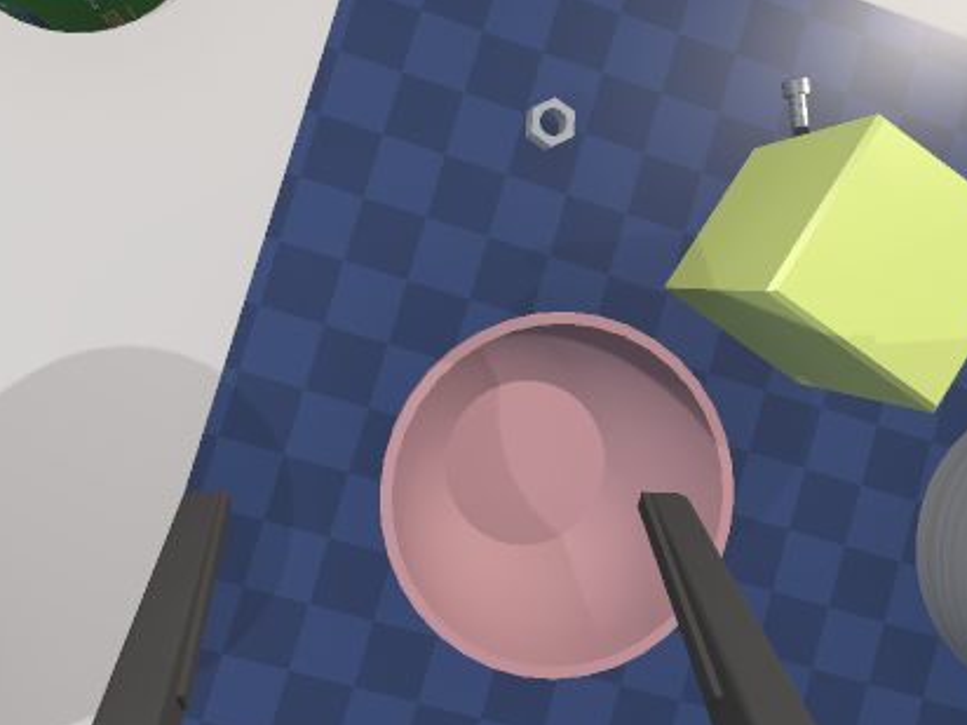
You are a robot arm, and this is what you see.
Measured from the fingertips, the nut is 12.9 centimeters away.
The axial distance from the jaws to the cube seen at (x=855, y=263) is 5.6 centimeters.
The side offset from the fingertips to the bowl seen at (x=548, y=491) works out to 3.9 centimeters to the right.
The sideways correction needed to align the end effector with the bolt is 11.8 centimeters to the right.
Seen from the camera, the bowl lies at a depth of 21.4 centimeters.
Compared with the jaws, the cube seen at (x=855, y=263) is off to the right.
Relative to the jaws, the side-to-side position of the spot at (x=592, y=428) is 5.3 centimeters to the right.
